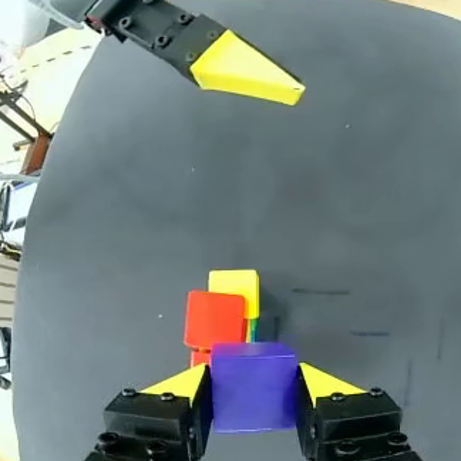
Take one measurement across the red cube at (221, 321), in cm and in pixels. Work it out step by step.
Real size ≈ 3.2 cm
Endpoints: (185, 319), (246, 324)
Size in pixels = √((246 − 185)² + (324 − 319)²) = 61 px
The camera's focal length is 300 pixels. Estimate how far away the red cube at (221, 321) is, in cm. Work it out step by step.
Depth = focal length × real size ÷ size in pixels = 300 × 3.2 ÷ 61 = 15.7 cm
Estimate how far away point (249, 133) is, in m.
0.301
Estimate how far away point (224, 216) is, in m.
0.286
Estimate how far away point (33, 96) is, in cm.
140.5
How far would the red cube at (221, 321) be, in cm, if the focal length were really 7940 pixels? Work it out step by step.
Depth = focal length × real size ÷ size in pixels = 7940 × 3.2 ÷ 61 = 416.5 cm
